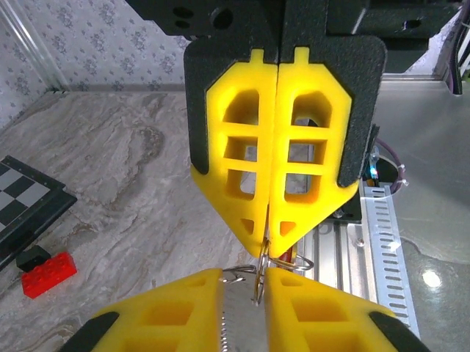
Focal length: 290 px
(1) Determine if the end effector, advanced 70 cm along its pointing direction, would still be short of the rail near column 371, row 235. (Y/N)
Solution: N
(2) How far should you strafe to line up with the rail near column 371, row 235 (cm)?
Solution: right 18.4 cm
